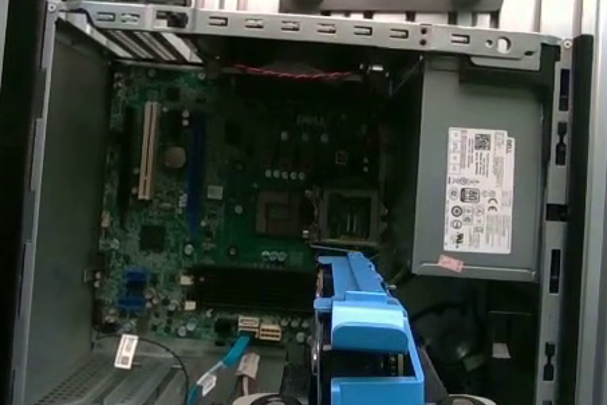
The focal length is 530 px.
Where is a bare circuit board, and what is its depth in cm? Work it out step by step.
Location: (239, 172)
Opposite edges: (104, 195), (381, 219)
Span in the image = √((381 - 104)² + (219 - 195)²) = 278 px
Real span ≈ 24.4 cm
Depth = focal length · real span / span in the image = 530 · 24.4 / 278 = 46.5 cm
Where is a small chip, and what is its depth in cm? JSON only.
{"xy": [153, 235], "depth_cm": 46.5}
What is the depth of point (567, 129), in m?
0.325
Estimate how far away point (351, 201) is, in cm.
46.2
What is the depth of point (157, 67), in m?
0.472
